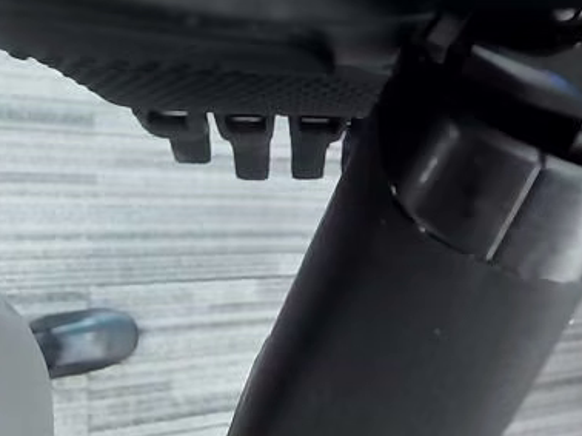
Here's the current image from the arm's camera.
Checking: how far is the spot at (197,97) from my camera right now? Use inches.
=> Approx. 3.5in.
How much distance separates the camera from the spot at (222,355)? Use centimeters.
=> Approx. 61.5cm.
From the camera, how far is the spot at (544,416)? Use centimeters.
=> Approx. 73.6cm.
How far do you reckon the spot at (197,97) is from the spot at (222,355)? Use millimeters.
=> Approx. 571mm.
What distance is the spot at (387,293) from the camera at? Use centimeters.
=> Approx. 5.2cm.
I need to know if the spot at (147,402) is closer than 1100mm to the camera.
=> Yes.
